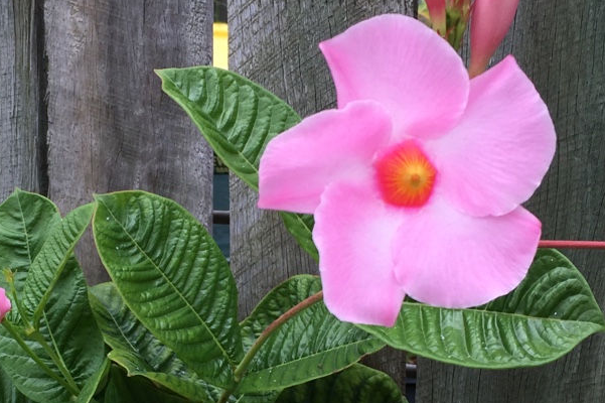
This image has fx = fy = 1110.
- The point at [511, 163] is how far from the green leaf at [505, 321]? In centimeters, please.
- Estimated: 8.6 centimeters.
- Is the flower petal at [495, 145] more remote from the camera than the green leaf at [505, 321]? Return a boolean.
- False
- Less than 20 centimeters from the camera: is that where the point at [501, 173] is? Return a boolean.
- False
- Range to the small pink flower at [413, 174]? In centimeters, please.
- 33.2 centimeters, roughly.
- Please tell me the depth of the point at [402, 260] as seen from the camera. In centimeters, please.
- Roughly 32.0 centimeters.
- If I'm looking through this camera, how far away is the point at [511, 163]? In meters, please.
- I'd say 0.319 meters.
